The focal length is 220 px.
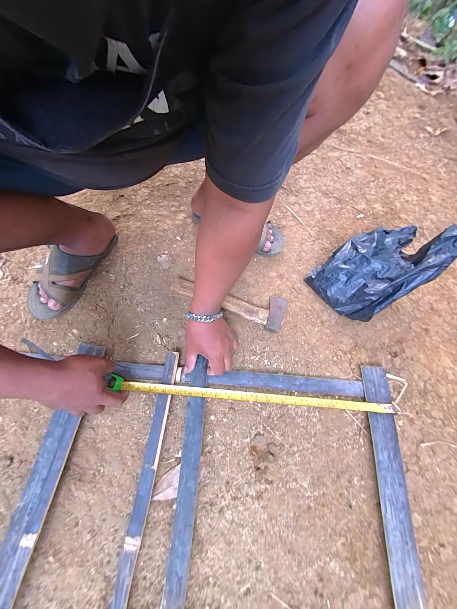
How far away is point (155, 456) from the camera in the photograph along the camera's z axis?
0.390 meters

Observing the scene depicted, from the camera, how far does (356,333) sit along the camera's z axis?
0.517m

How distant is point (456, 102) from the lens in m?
1.015

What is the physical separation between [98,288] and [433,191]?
104.2cm

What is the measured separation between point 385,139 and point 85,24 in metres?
1.047

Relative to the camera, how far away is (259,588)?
0.351 m

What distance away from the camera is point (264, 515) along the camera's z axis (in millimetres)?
384

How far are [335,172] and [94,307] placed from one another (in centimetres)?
82.6

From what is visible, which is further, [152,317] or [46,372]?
[152,317]

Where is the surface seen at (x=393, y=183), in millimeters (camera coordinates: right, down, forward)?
(528, -388, 706)

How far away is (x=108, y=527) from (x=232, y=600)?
226 mm

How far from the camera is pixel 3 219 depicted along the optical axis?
276 millimetres

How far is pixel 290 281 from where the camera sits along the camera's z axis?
1.863 ft

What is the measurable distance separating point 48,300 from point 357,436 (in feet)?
2.288

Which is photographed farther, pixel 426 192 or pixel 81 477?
pixel 426 192

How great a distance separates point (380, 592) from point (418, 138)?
4.307 feet

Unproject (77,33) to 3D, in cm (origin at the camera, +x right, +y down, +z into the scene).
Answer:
(-8.2, -14.7, 12.0)

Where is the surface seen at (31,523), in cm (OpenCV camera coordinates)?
(-30.9, 34.4, 34.6)

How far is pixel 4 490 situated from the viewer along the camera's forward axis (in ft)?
1.245

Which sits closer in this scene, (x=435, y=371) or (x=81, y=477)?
(x=81, y=477)

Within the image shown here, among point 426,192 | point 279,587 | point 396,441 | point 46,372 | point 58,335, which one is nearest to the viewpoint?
point 46,372

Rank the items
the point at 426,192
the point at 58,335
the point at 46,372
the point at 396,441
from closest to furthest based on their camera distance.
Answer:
the point at 46,372 → the point at 396,441 → the point at 58,335 → the point at 426,192

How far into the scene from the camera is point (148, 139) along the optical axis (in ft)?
0.755
